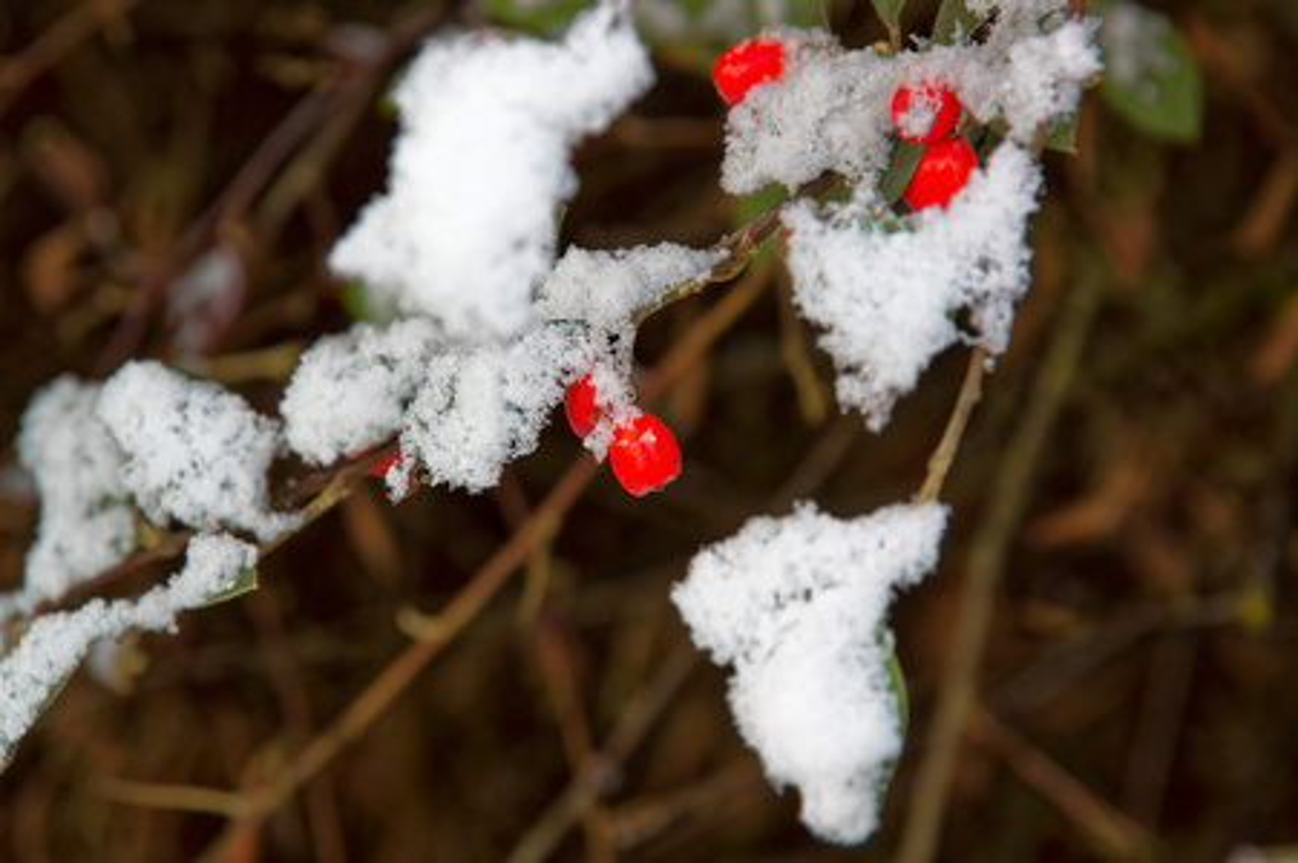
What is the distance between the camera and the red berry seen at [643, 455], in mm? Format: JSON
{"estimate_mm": 182}

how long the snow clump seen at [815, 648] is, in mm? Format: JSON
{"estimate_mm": 38}

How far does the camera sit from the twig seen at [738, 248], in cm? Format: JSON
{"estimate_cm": 17.9}

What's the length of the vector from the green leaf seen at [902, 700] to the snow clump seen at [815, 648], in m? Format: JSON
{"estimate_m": 0.011}

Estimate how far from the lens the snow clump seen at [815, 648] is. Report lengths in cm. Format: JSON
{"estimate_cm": 19.8}

